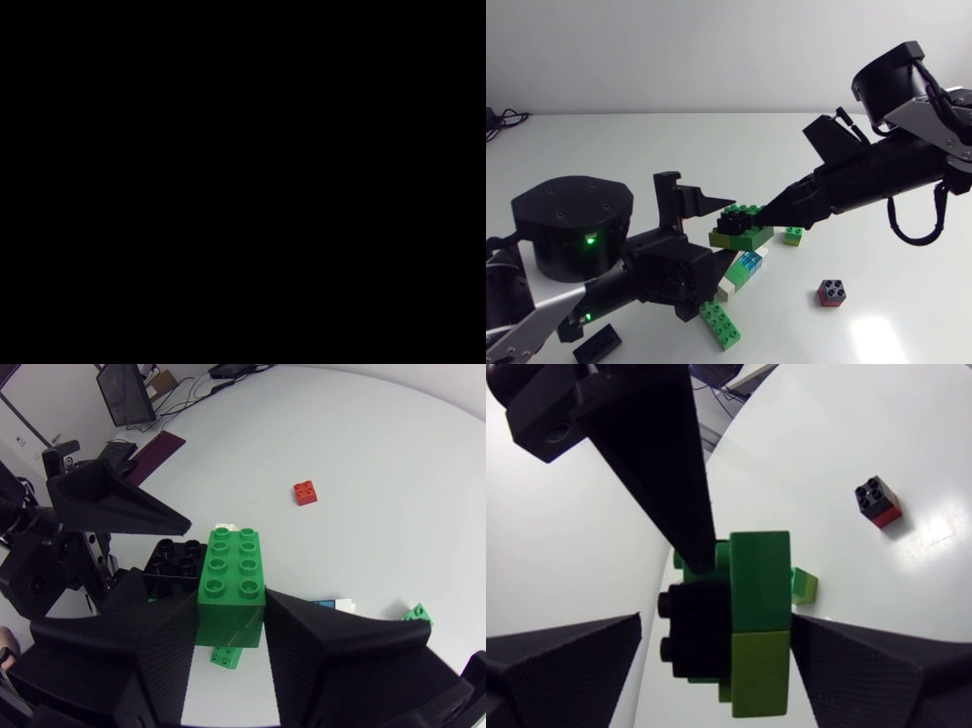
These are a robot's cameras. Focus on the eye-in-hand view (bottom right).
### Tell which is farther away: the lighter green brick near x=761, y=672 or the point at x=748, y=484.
point at x=748, y=484

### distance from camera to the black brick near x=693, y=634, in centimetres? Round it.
9

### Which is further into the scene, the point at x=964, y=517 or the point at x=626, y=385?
point at x=964, y=517

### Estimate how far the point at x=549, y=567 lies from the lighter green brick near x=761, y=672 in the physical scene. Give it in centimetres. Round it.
78

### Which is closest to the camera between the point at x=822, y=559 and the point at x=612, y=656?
point at x=612, y=656

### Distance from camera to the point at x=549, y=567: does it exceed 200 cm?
no

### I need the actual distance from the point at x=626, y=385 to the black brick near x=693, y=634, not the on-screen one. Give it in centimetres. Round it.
9

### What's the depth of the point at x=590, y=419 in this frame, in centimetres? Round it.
9

